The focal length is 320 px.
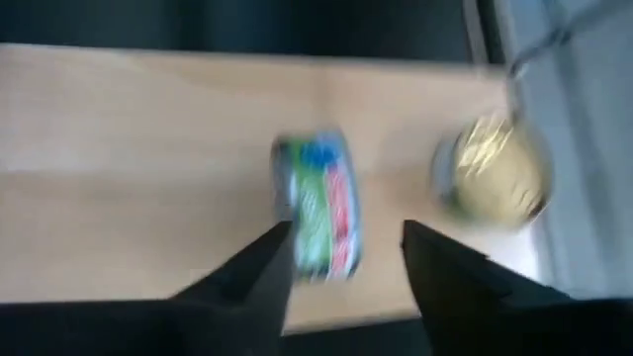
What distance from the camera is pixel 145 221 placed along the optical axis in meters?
0.204

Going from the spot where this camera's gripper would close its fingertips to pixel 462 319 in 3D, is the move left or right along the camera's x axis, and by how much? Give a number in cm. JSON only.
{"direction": "right", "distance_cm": 2.0}

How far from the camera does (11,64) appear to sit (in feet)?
0.665

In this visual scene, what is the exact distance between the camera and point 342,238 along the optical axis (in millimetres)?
142

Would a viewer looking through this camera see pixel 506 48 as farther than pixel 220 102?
Yes

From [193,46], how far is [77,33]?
0.082 meters

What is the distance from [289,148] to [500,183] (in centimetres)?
16.5

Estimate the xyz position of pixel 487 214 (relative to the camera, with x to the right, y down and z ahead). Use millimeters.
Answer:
(116, 24, 222)

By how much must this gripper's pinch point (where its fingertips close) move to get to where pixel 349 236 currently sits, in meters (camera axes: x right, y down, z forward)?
(0.002, 0.007, 0.034)

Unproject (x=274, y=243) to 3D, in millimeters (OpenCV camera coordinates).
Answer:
(-12, 17, 85)

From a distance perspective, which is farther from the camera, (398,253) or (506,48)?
(506,48)

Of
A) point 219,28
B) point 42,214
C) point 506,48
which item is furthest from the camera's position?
point 506,48

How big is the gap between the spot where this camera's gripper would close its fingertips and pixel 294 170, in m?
0.048

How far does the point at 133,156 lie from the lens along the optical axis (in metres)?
0.209

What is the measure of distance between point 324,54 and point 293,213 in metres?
0.211

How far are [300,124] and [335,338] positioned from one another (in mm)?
160

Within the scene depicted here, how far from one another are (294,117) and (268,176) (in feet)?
0.160

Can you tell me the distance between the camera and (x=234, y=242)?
21.4cm

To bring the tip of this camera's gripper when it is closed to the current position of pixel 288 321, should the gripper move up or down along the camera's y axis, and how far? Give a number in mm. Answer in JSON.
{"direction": "down", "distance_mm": 76}

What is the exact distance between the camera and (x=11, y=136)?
0.197 meters

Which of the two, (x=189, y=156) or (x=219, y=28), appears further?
(x=219, y=28)

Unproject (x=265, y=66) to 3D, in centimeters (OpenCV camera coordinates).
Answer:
(-4.2, -8.5, 24.1)

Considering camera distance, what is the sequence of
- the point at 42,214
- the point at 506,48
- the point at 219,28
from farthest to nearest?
the point at 506,48
the point at 219,28
the point at 42,214

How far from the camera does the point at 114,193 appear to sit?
7.99 inches

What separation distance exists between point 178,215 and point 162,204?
1.2 centimetres

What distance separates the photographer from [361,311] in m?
0.223

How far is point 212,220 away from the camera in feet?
0.699
